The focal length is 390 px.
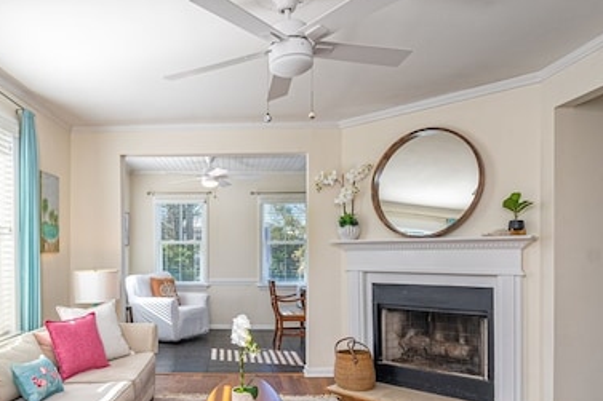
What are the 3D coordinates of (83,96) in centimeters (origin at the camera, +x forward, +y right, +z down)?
(333, -196, -93)

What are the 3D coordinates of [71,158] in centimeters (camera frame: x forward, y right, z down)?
(401, -256, -47)

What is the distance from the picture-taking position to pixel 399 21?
2720 millimetres

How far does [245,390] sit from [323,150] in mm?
2947

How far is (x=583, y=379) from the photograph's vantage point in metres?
3.44

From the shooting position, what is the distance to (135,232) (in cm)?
649

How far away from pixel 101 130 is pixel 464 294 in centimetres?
399

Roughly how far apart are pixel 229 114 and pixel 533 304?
315cm

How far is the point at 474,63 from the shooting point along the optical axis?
347cm

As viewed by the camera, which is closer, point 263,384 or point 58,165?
point 263,384

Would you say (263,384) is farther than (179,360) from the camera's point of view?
No

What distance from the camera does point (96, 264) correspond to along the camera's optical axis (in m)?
3.94

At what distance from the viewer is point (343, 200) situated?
14.0ft

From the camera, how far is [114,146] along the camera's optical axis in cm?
412

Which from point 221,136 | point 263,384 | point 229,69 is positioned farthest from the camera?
point 221,136

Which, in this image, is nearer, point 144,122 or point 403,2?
point 403,2

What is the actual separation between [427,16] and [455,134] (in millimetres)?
1523

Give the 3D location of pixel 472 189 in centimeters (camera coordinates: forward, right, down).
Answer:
(390, 142, -5)

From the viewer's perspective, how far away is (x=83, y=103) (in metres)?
3.47

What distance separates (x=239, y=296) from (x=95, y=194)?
339 cm

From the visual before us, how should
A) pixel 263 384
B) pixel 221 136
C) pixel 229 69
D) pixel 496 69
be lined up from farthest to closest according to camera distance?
1. pixel 221 136
2. pixel 496 69
3. pixel 229 69
4. pixel 263 384

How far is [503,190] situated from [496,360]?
1446 millimetres

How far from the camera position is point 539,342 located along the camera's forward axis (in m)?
3.55
